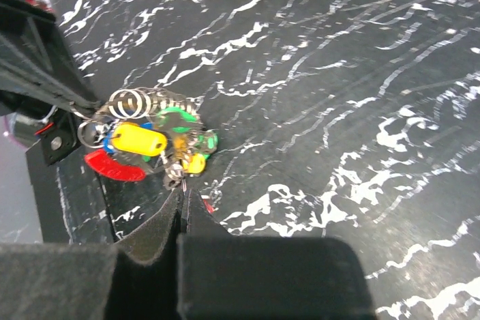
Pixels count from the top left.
Query: In a selfie-style mirrored version of this photo, is the yellow key @ 134,139 on the left side?
A) no B) yes
Result: A)
Query: Suppose you trimmed away the right half of the picture. Would most of the yellow key @ 134,139 remain?
A) yes B) no
Result: A)
